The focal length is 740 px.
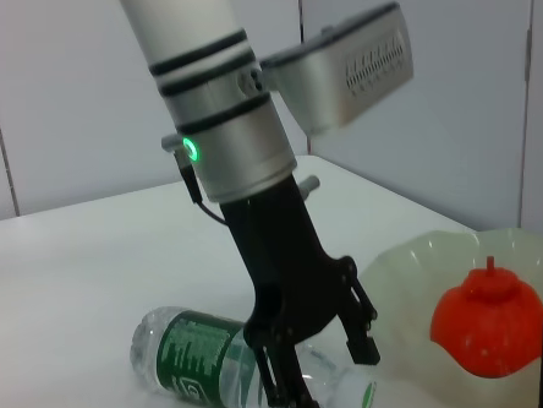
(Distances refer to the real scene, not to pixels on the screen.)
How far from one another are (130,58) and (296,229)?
0.595m

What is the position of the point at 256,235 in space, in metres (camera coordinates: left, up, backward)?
(0.008, -0.017, -0.389)

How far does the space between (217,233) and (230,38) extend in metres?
0.465

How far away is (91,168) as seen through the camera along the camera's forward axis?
95.0cm

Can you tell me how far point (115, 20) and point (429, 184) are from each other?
1.387 feet

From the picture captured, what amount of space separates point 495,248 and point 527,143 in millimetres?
130

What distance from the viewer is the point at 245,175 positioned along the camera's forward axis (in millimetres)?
384

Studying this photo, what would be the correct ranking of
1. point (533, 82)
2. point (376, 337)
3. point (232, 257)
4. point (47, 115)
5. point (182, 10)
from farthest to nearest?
point (47, 115) > point (232, 257) > point (533, 82) > point (376, 337) > point (182, 10)

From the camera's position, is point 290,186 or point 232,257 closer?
point 290,186

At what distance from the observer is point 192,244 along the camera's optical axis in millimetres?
800

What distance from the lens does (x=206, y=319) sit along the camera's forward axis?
527 millimetres

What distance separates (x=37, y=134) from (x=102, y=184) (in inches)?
3.98

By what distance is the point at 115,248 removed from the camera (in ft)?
2.646

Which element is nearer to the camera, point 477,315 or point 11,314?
point 477,315

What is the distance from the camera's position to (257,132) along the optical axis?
0.384 meters

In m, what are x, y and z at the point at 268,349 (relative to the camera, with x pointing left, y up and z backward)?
(0.002, -0.078, -0.395)

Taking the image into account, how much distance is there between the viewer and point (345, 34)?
0.361 meters

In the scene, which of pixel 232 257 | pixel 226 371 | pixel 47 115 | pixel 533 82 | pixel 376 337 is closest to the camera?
pixel 226 371

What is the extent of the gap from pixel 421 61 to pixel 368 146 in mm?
158

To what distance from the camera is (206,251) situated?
30.73 inches

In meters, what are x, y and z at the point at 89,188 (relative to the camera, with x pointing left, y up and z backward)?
(0.230, 0.020, -0.958)

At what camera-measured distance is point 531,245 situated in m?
0.619

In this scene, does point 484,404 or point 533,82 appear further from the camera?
point 533,82
